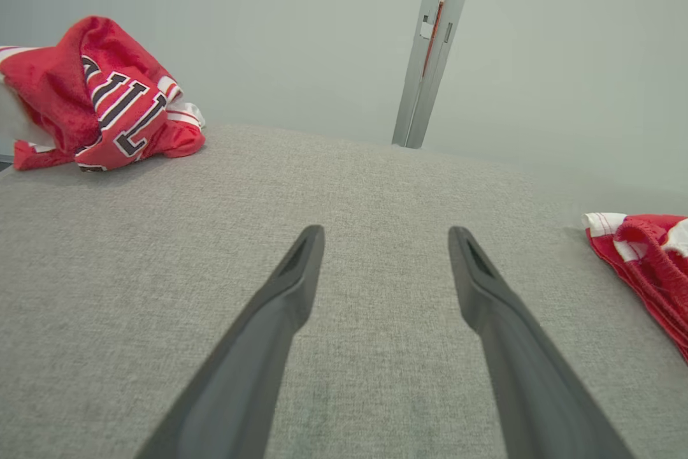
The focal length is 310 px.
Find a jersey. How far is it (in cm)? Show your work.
Pixel: (97, 95)
Opposite edges: (70, 27), (96, 170)
Apparent size = √((96 - 70)² + (170 - 27)²) = 145 px
Physical size ≈ 10.7 cm
Distance = focal length × physical size / apparent size = 310 × 10.7 / 145 = 22.9 cm
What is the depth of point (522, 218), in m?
0.301
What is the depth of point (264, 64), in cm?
61.3
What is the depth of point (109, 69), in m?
0.242
